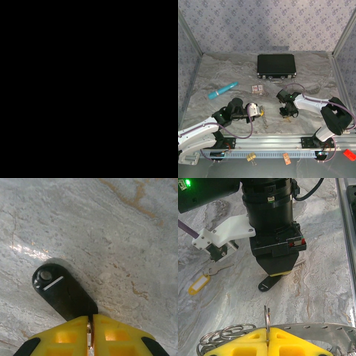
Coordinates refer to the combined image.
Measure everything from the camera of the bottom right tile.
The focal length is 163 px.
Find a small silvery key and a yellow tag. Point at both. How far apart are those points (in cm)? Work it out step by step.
Small silvery key: pixel (217, 267), depth ~ 32.3 cm
Yellow tag: pixel (198, 284), depth ~ 30.4 cm
Gap in the image plane ~ 4.5 cm
Depth gap = 32.3 - 30.4 = 1.9 cm
Total distance = sqrt(gap in the image plane**2 + depth gap**2) = sqrt(4.5**2 + 1.9**2) = 4.9 cm
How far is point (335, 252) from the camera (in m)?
0.297
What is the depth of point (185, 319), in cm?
26.6
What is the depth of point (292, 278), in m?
0.279
